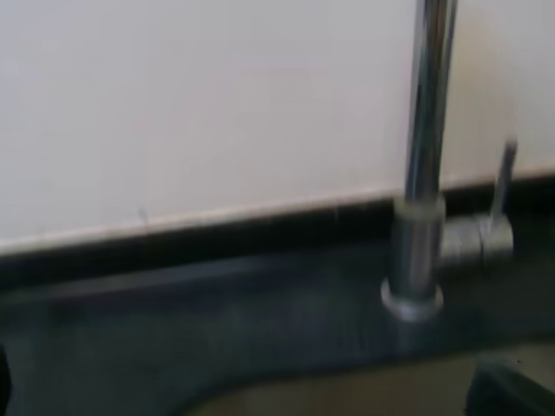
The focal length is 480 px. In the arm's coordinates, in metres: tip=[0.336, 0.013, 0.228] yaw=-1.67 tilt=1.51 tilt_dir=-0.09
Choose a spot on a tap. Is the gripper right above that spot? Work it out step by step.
Tap: pixel (424, 136)
Spot straight below the gripper: below the picture
Error right in the picture: about 0.108 m
Error up in the picture: about 0.229 m
Picture right, in the arm's axes = (cos(yaw), sin(yaw)) = (cos(-1.67), sin(-1.67)) = (-0.099, -0.995)
Picture up, in the arm's axes = (-sin(yaw), cos(yaw)) = (0.995, -0.099)
Move = error right * picture right + error up * picture up = 0.108 * (-0.099, -0.995) + 0.229 * (0.995, -0.099) = (0.217, -0.130) m
New position = tip + move = (0.336, 0.013) + (0.217, -0.130) = (0.553, -0.117) m
Length of the move = sqrt(0.217^2 + (-0.130)^2) = 0.253 m
Lined up (within 0.02 m)? 0.253 >= 0.02, so no
